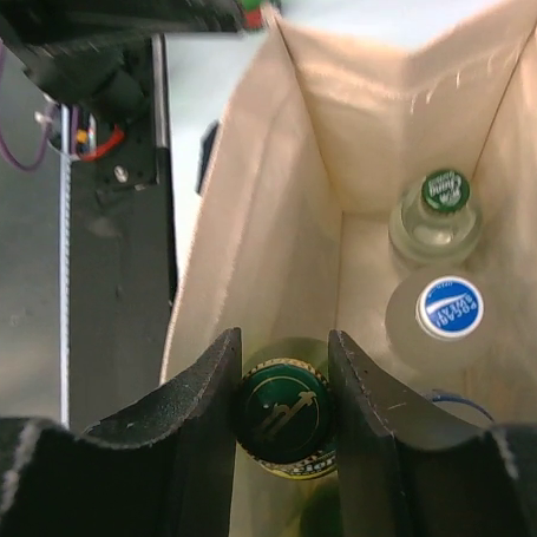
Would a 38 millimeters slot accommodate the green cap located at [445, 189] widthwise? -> Yes.
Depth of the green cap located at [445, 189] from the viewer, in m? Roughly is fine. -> About 0.27 meters.
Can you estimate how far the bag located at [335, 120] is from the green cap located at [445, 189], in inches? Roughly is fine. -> About 3 inches.
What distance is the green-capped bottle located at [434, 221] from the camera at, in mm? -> About 279 millimeters.
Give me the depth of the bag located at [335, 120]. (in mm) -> About 270 millimeters.
